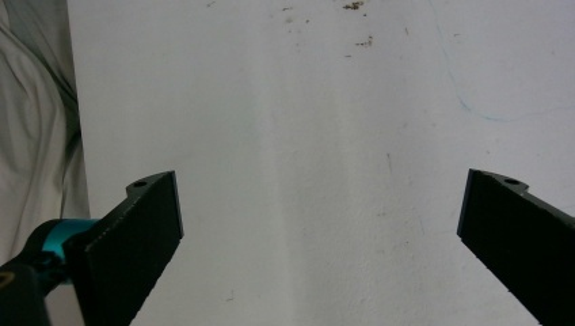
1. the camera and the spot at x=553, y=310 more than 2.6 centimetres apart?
yes
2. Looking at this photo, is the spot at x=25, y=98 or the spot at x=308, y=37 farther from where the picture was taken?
the spot at x=25, y=98
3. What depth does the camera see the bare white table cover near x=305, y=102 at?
about 23.4 centimetres
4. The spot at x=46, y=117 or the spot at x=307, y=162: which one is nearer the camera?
the spot at x=307, y=162
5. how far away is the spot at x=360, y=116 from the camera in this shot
about 23.1 centimetres
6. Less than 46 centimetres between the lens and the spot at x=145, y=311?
yes
